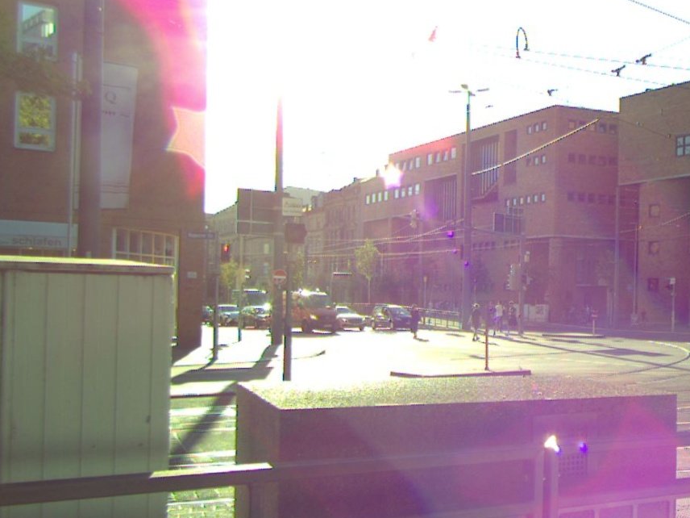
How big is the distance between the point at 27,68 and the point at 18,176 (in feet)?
45.5

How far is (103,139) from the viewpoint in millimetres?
23147

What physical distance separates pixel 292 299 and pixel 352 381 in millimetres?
33848

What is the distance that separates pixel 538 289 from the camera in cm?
7501

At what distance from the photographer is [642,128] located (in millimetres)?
71403

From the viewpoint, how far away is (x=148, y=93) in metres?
28.3

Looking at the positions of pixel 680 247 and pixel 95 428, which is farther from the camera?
pixel 680 247

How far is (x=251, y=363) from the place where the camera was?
20.2 m

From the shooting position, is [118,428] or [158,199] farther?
[158,199]

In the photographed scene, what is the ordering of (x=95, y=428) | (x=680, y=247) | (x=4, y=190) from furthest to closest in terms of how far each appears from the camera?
(x=680, y=247) → (x=4, y=190) → (x=95, y=428)

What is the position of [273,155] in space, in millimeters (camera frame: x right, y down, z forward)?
(-2743, -3987, 33242)

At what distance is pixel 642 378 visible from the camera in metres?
15.4

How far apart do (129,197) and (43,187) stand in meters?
2.50

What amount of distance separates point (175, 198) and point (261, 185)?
5.71 metres

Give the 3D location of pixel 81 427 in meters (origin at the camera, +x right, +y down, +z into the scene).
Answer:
(-3.01, 1.90, 9.89)

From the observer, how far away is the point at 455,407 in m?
11.2

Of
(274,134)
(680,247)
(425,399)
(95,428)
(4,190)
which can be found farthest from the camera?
(680,247)

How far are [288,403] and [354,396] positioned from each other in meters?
1.12

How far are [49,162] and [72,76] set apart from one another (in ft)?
43.8

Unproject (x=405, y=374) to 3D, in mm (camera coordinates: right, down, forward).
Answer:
(1198, 2171, 15399)

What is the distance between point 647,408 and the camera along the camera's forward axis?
35.5 ft

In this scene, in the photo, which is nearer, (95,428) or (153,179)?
(95,428)

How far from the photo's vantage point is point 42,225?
1060 inches
